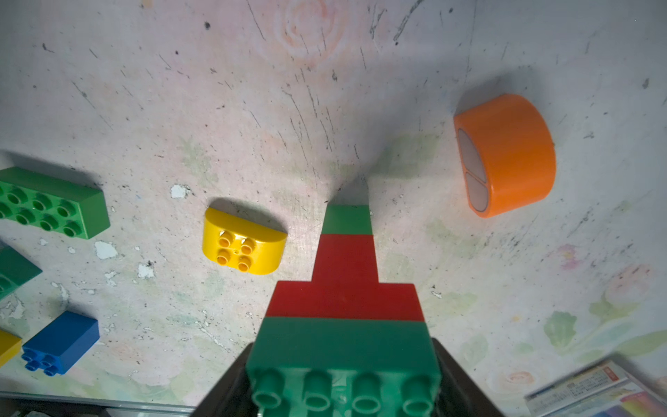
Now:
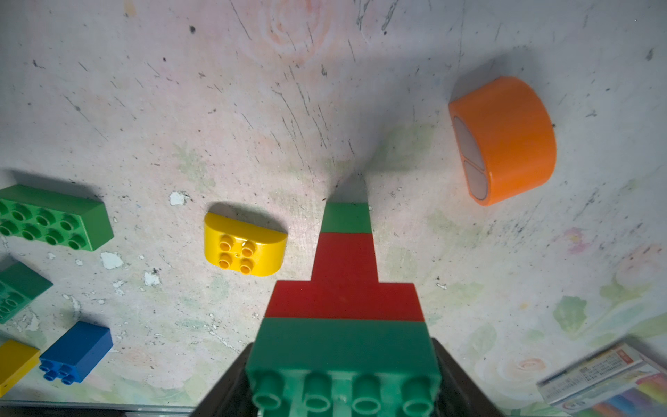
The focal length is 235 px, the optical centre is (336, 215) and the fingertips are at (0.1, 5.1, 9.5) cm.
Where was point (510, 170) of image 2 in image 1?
[511, 184]
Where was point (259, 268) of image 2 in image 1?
[257, 266]
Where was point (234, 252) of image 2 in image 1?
[233, 249]
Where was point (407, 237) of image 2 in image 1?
[406, 244]
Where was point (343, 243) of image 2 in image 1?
[345, 244]
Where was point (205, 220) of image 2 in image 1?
[205, 215]
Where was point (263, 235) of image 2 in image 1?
[263, 233]
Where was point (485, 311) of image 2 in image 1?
[478, 321]
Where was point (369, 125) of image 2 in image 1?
[375, 132]
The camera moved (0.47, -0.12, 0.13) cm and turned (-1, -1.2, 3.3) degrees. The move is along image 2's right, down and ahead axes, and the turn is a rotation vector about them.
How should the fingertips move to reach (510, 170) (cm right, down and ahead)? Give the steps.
In image 1: (511, 184)
Lens distortion: small
With the camera's turn undone = (511, 184) rotated by (1, 1.2, -3.3) degrees = (517, 169)
Parallax in x = 517 − 510 = 7 px, too small to triangulate
Depth ≈ 12.2 cm
Right of the camera = (x − centre x) × depth / focal length = (510 − 336) × 12.2 / 235 = 9.0 cm
Down from the camera = (y − centre y) × depth / focal length = (170 − 215) × 12.2 / 235 = -2.3 cm
Offset = (right, down, depth) − fingertips = (9.0, -2.3, 12.2) − (0.1, 5.1, 9.5) = (8.9, -7.4, 2.7) cm
If I closed now, would that point be between the fingertips? no
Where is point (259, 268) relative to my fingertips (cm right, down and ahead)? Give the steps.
In image 1: (257, 266)
Lens distortion: small
With the camera's turn undone = (257, 266) rotated by (1, 1.2, -3.3) degrees = (266, 266)
Parallax in x = 266 − 259 = 7 px, too small to triangulate
Depth ≈ 18.5 cm
Right of the camera ≈ -6.1 cm
Down from the camera ≈ 3.9 cm
Offset = (right, down, depth) − fingertips = (-6.1, 3.9, 18.5) − (0.1, 5.1, 9.5) = (-6.2, -1.2, 9.0) cm
If I closed now, would that point be between the fingertips? no
